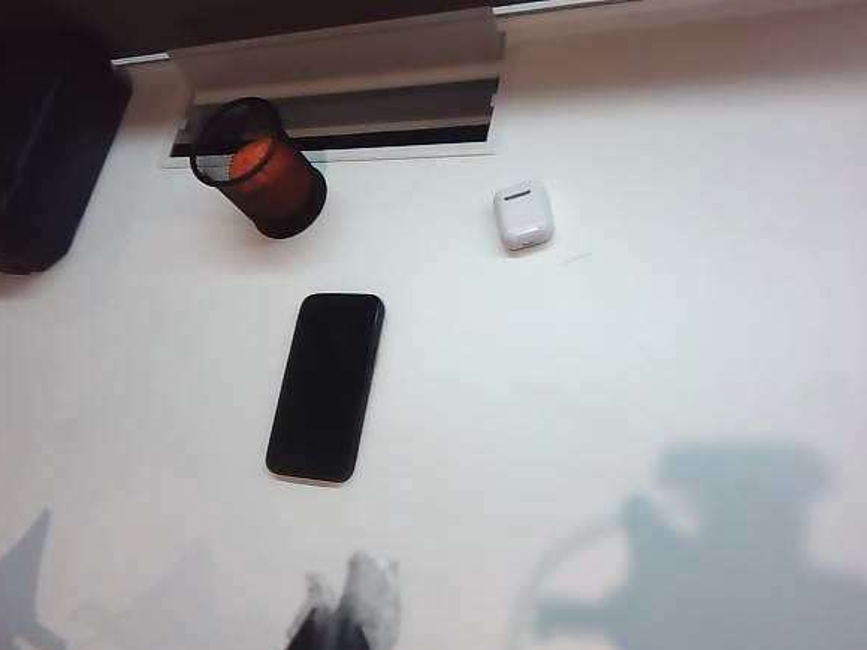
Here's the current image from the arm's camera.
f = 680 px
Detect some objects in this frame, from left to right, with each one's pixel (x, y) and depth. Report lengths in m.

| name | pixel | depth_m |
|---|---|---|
| black mesh cup | [244, 151] | 0.613 |
| orange object | [278, 190] | 0.617 |
| black smartphone | [316, 431] | 0.563 |

